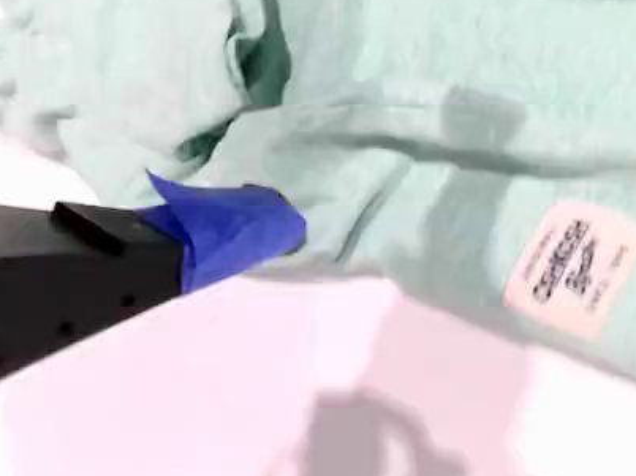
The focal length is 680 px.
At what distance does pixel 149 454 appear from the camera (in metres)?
0.220

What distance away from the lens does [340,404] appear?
175 mm

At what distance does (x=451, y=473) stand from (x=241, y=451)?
6.6 cm

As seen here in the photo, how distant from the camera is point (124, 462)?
0.747ft

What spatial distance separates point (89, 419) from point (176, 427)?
0.140ft

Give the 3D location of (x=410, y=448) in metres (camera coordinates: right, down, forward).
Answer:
(0.022, 0.056, 0.163)

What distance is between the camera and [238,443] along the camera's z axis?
0.646 ft

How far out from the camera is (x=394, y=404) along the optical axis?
165mm

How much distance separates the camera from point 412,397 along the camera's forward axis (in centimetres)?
16.2

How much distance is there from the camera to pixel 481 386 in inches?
5.93

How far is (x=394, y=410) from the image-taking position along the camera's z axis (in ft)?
0.541

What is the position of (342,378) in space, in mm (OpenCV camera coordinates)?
(6, 40, 174)

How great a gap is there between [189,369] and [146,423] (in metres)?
0.029
